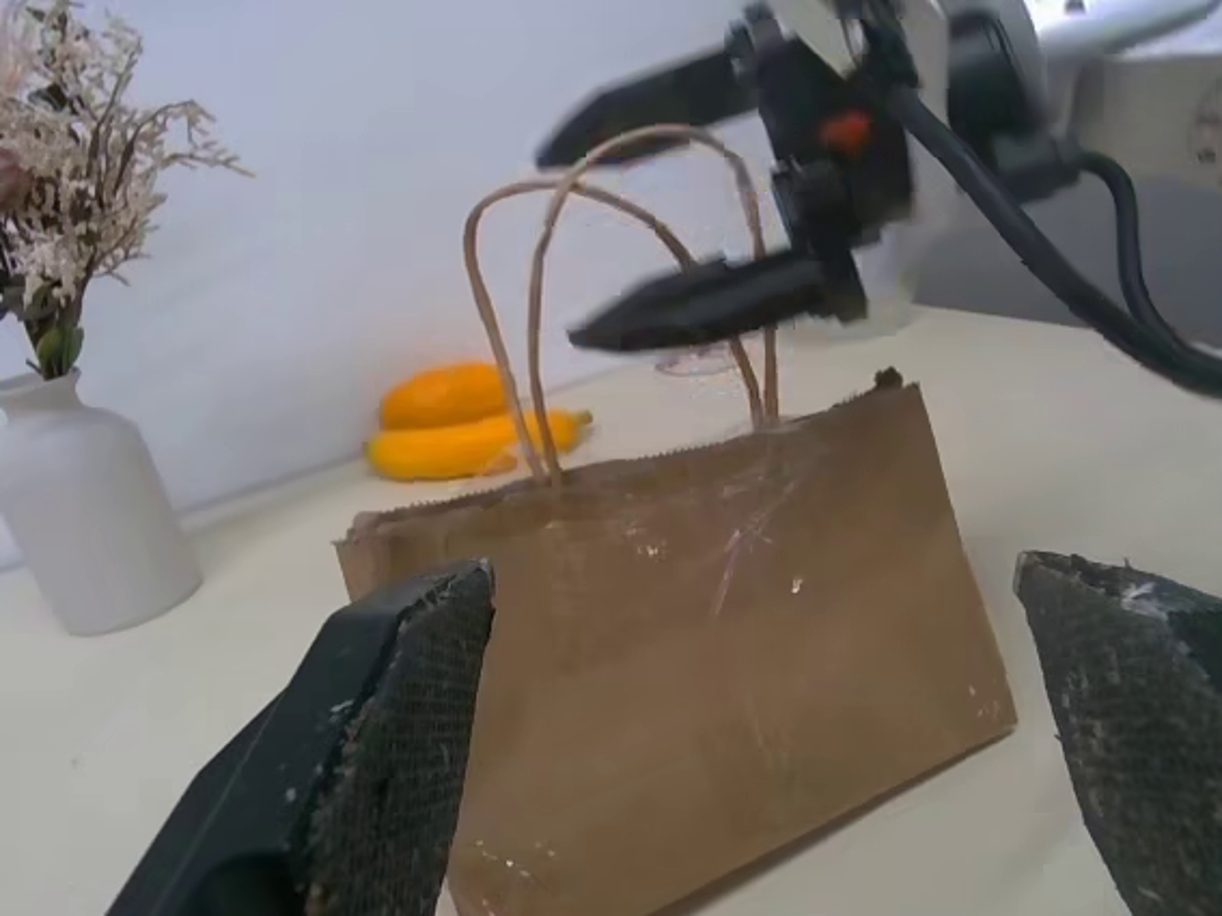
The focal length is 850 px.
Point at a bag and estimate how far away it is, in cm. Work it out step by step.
Position in the image: (714, 632)
Edges: (624, 460), (749, 866)
Apparent size = sqrt((749 - 624)^2 + (866 - 460)^2) = 425 px
Physical size ≈ 12.8 cm
Depth = focal length * physical size / apparent size = 850 * 12.8 / 425 = 25.6 cm
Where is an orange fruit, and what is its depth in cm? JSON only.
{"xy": [464, 414], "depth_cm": 67.9}
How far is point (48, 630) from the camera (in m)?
0.500
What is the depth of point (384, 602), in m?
0.082
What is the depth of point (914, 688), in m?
0.283
